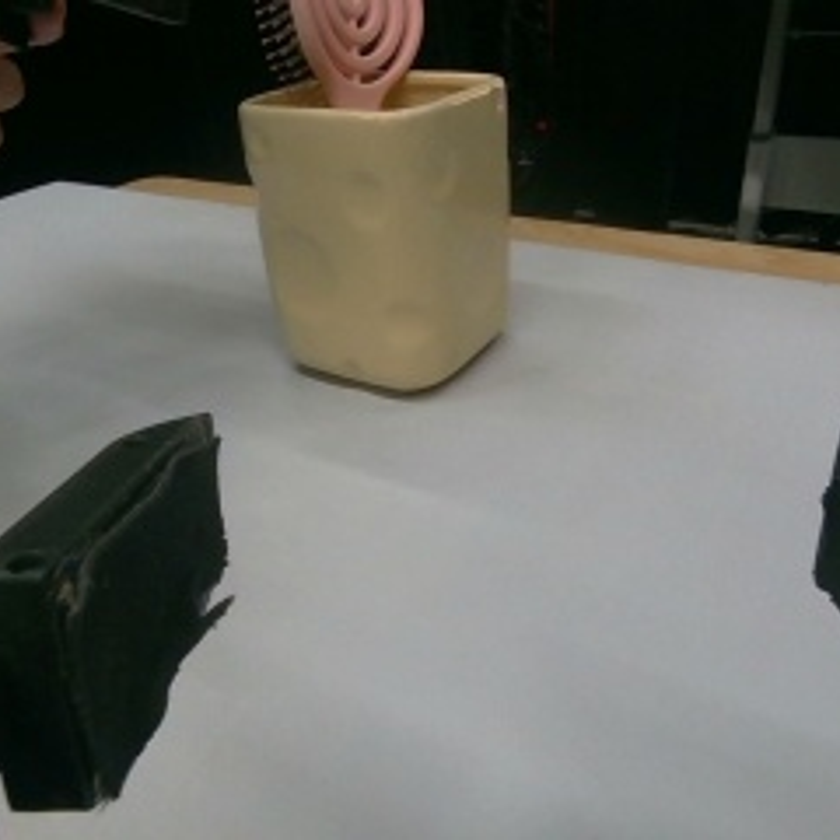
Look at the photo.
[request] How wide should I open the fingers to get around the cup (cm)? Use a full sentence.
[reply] In reality, the cup is 9.8 cm wide.
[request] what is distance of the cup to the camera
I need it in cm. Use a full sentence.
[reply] The range from the camera to the cup is 25.7 cm.
